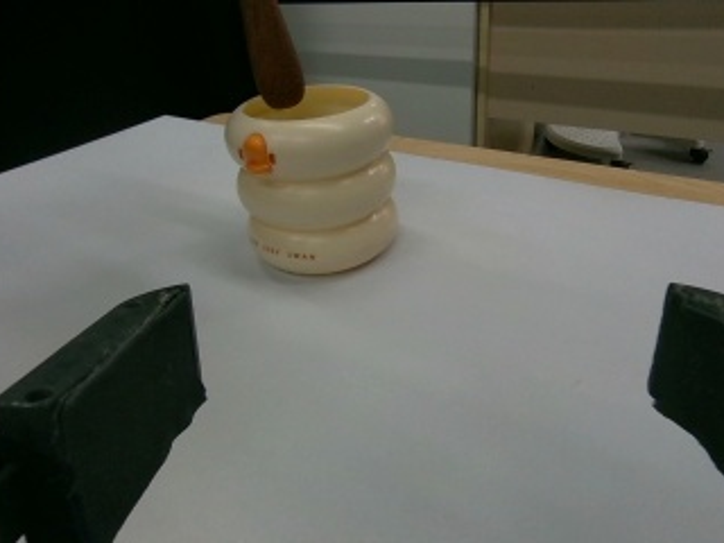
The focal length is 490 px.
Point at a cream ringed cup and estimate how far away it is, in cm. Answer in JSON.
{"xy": [315, 184], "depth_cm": 28.3}
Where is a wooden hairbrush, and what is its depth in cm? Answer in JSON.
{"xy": [270, 50], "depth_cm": 27.9}
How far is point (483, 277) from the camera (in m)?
0.308
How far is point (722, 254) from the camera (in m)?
0.309
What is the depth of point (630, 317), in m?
0.266
